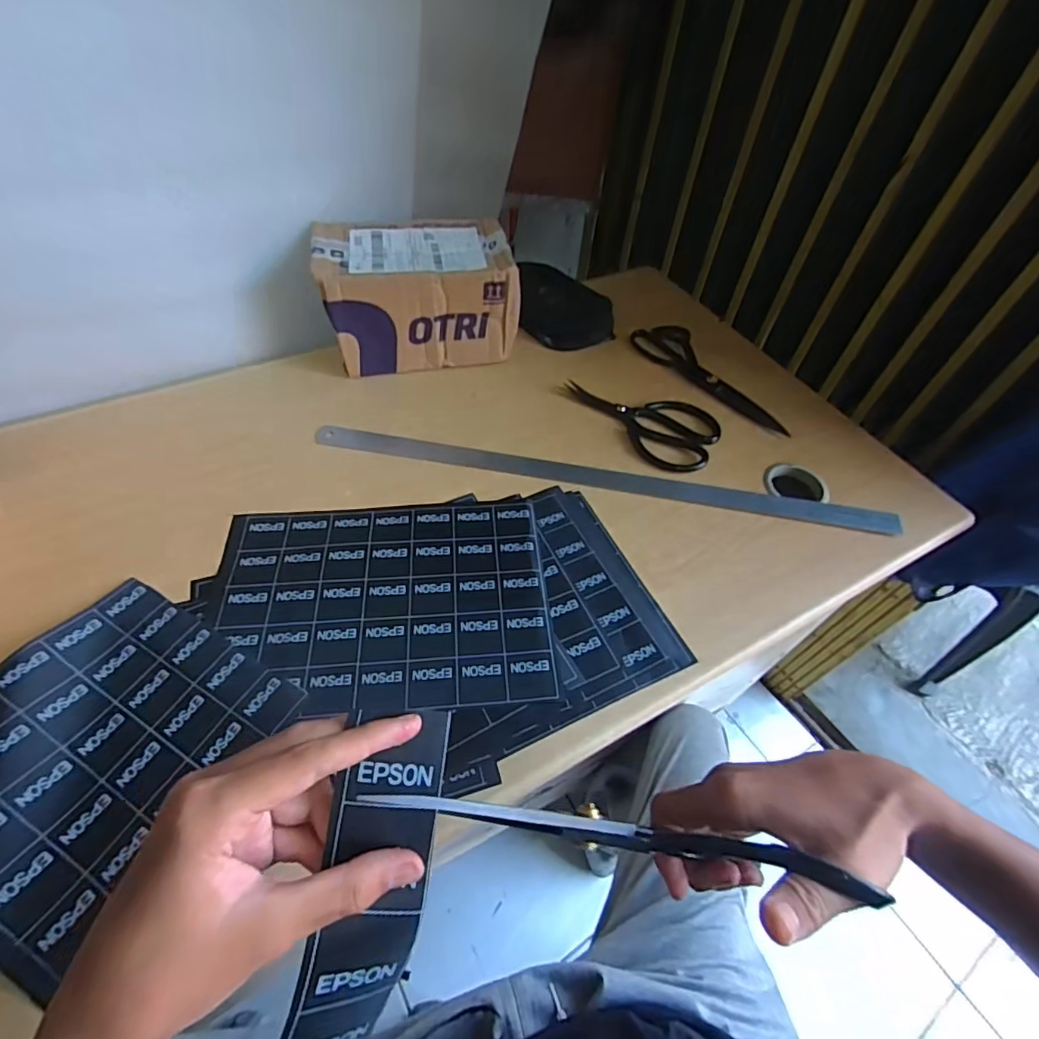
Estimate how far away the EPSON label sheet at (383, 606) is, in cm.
47.5
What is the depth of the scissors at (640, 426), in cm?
62.7
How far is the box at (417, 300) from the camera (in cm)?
66.1
